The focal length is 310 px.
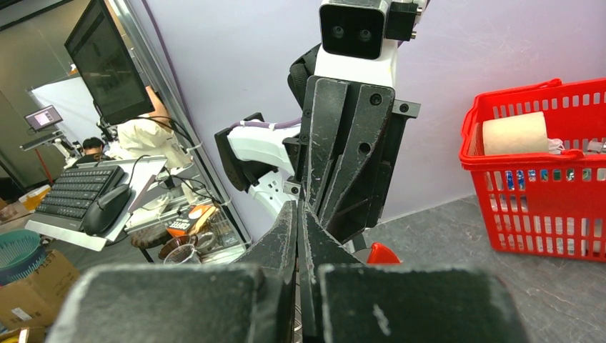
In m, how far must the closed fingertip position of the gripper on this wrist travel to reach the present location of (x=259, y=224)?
0.767

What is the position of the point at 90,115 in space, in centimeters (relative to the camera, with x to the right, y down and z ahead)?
(-270.5, -72.7, 390.3)

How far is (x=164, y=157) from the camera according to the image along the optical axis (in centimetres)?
58.3

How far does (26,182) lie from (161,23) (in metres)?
5.314

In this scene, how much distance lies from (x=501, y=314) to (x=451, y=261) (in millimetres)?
696

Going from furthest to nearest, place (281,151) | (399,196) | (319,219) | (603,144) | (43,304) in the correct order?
(43,304), (399,196), (603,144), (281,151), (319,219)

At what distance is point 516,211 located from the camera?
537 mm

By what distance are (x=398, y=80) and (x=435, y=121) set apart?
5.82 inches

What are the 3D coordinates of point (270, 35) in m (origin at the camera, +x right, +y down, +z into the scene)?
(-0.070, -0.304, 0.682)

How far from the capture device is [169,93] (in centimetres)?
70.8

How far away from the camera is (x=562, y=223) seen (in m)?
0.511

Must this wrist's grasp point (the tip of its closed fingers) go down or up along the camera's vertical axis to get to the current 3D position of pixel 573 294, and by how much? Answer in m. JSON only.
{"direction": "down", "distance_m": 0.183}

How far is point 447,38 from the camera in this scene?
69.4cm

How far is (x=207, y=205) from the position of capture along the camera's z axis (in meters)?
1.229

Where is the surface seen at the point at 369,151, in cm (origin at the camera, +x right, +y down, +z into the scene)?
(4.2, -1.3, 19.3)

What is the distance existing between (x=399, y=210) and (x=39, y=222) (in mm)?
900

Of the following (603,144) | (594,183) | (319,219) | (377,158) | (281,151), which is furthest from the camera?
(603,144)

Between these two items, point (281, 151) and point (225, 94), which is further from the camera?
point (225, 94)

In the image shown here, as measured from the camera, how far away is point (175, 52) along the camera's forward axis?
27.32 inches

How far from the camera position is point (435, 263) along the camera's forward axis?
65.1 cm

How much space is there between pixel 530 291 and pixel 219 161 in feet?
2.331

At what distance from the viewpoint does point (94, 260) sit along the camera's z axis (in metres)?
3.019

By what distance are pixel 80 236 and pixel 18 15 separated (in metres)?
4.753

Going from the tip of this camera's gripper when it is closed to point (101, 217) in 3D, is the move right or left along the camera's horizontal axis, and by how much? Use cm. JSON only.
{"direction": "left", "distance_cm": 34.3}

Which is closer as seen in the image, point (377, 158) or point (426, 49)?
point (377, 158)

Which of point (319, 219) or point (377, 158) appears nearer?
point (319, 219)

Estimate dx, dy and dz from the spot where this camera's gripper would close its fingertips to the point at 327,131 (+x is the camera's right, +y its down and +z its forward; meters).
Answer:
(0.019, -0.044, 0.050)
